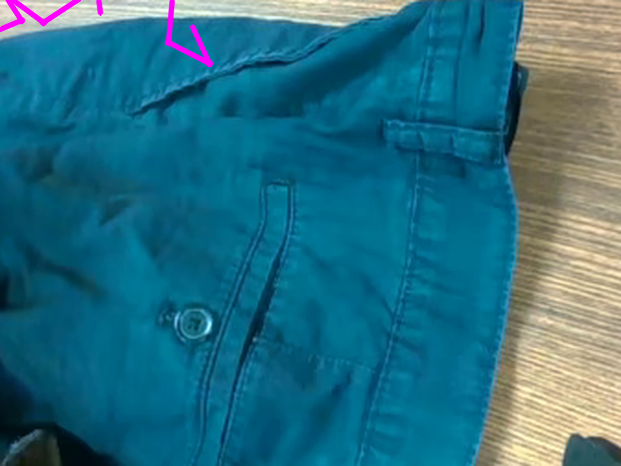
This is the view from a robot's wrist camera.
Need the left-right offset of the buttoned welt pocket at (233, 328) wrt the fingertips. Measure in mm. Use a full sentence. Compared with the fingertips, the buttoned welt pocket at (233, 328) sits off to the side by 38 millimeters to the left.
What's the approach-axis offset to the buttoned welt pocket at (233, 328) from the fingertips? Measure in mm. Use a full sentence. Moving straight along its axis, the tool tip reaches the level of the buttoned welt pocket at (233, 328) after 135 millimeters.
